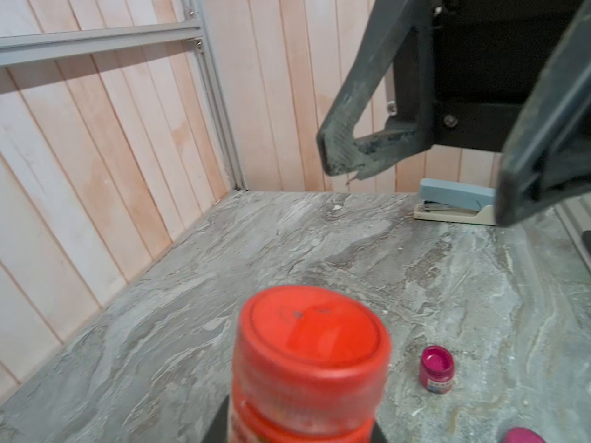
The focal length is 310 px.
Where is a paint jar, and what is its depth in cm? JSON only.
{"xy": [310, 362], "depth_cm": 5.4}
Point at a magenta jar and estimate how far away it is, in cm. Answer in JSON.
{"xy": [437, 362], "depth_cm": 32.5}
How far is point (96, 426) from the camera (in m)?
0.359
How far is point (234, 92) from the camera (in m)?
0.756
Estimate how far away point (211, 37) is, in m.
0.710
